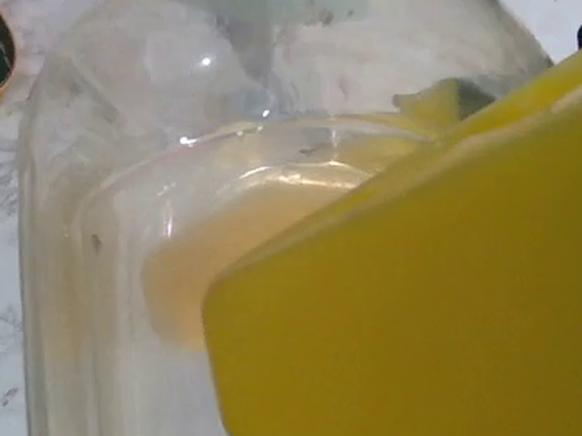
- Is the separation between the spot at pixel (362, 370) and the camera under 20 millimetres?
Options: Yes | No
- No
- Estimate the camera's range to the spot at pixel (480, 412).
Options: 23 millimetres | 39 millimetres | 67 millimetres
- 39 millimetres
- How far away from the viewer does the spot at pixel (361, 418) sit?
Options: 102 millimetres | 45 millimetres | 68 millimetres
- 45 millimetres
- How far off is the spot at pixel (554, 341) from whoever took this picture?
Options: 16 millimetres | 24 millimetres | 54 millimetres | 36 millimetres
- 36 millimetres
- What is the Euclidean distance between the spot at pixel (319, 359) and the spot at pixel (339, 354)?
- 2 millimetres.
- How far are the spot at pixel (480, 412) and the spot at pixel (554, 341) from each other?
- 7 millimetres.
- For this image, determine the depth of the spot at pixel (319, 359).
Options: 46 millimetres | 101 millimetres
- 46 millimetres
- Is the spot at pixel (354, 341) less than 100 millimetres from the camera?
Options: Yes | No
- Yes
